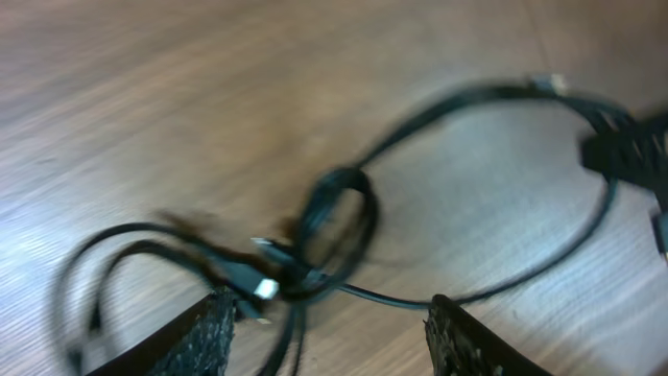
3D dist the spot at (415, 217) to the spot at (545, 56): 197 mm
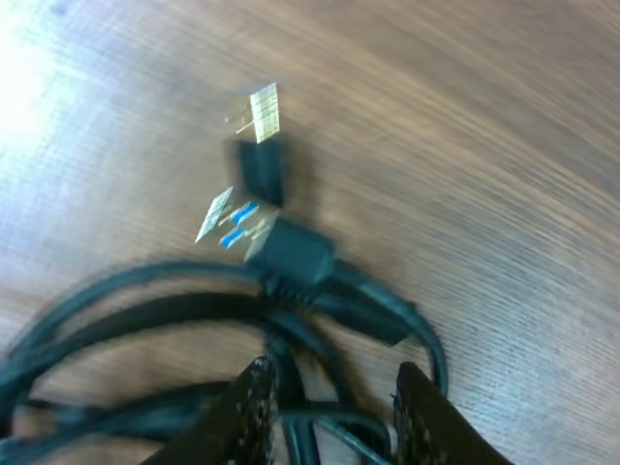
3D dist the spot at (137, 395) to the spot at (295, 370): 52 mm
